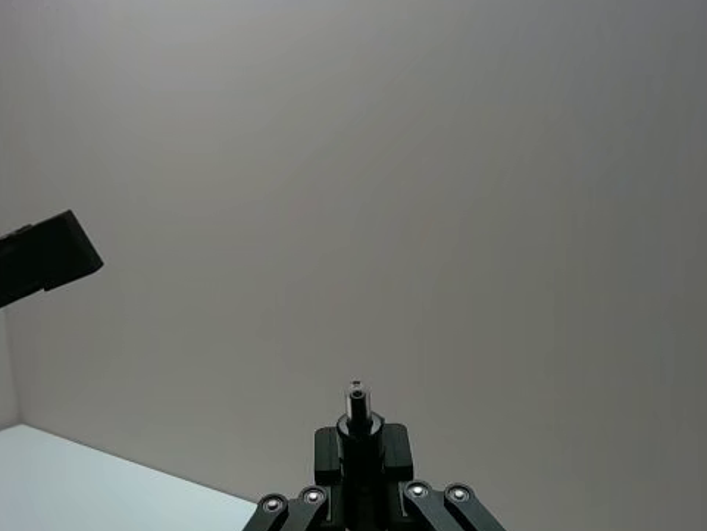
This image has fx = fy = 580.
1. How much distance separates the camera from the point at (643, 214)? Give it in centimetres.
Roughly 40.8 cm.
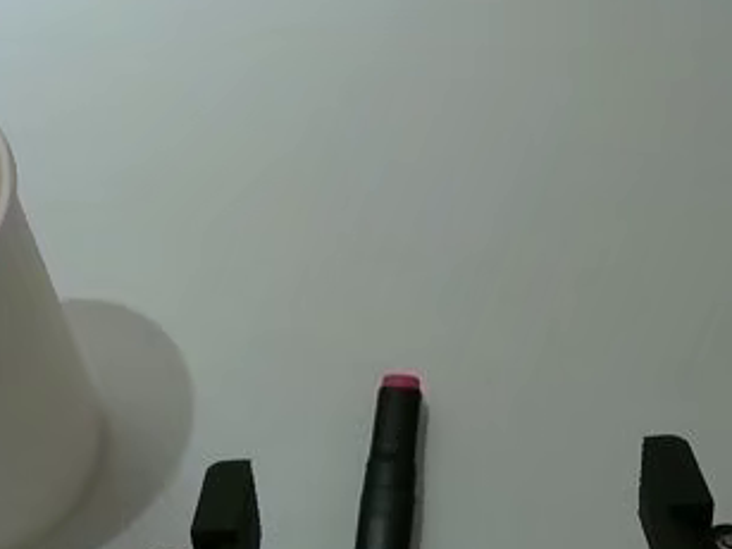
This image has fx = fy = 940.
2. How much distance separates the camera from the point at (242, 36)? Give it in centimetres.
Roughly 41.9 cm.
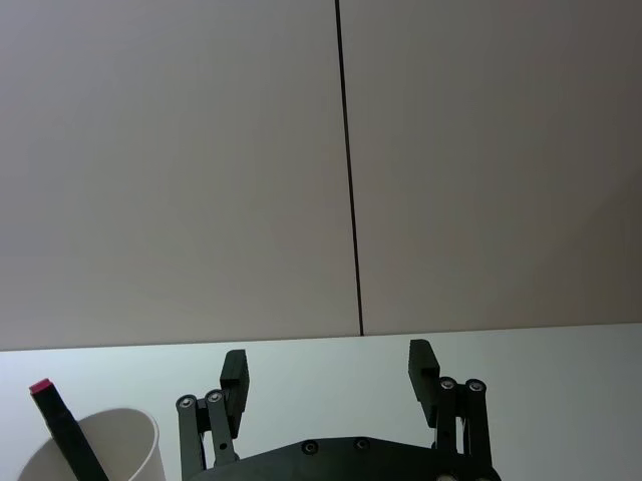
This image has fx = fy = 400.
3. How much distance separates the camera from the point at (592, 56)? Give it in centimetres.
Roughly 38.6 cm.
